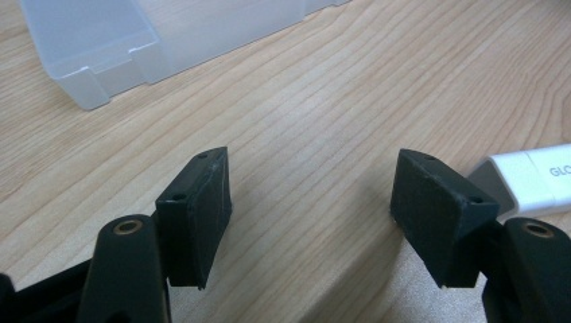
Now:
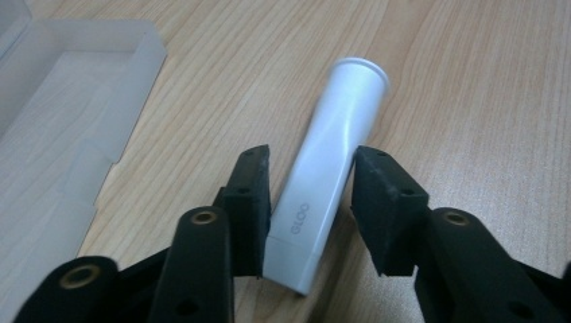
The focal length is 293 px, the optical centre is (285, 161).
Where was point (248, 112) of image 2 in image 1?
[480, 63]
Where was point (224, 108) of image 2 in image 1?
[455, 53]
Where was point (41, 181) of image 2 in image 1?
[276, 59]
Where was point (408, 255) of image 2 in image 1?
on the gripper
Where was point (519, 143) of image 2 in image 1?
out of view
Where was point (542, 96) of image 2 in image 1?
out of view
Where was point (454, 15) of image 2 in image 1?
out of view
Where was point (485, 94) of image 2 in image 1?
out of view
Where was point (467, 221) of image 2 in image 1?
on the gripper
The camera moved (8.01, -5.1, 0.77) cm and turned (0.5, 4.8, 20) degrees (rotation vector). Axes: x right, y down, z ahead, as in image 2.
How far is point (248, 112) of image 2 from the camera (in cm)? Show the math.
In image 1: (480, 63)
Lens distortion: small
With the camera's turn undone = (480, 63) rotated by (-0.5, -4.8, -20) degrees = (404, 16)
Shift in x = 404 - 248 = 156 px
Pixels from centre = 404 - 285 = 119 px
Depth = (focal length * move right - pixels from centre * move ahead) / shift = (293 * 8.01 - 119 * 0.77) / 156 = (2346.93 - 91.63) / 156 = 2255.3 / 156 = 14.5 cm
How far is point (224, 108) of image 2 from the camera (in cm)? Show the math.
In image 1: (455, 53)
Lens distortion: small
With the camera's turn undone = (455, 53) rotated by (-0.5, -4.8, -20) degrees = (380, 15)
Shift in x = 380 - 224 = 156 px
Pixels from centre = 380 - 285 = 95 px
Depth = (focal length * move right - pixels from centre * move ahead) / shift = (293 * 8.01 - 95 * 0.77) / 156 = (2346.93 - 73.15) / 156 = 2273.78 / 156 = 14.6 cm
